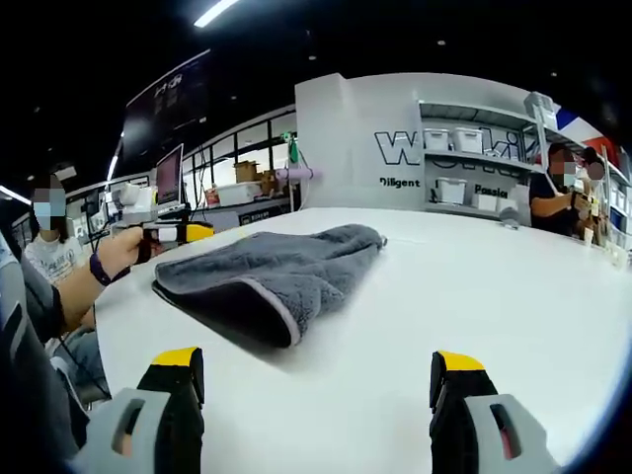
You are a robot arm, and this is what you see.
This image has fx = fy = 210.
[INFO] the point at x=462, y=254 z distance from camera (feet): 1
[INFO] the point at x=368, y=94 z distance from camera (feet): 8
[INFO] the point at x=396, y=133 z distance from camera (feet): 8
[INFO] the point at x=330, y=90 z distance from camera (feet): 8
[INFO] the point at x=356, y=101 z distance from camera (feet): 8
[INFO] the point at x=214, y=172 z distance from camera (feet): 15
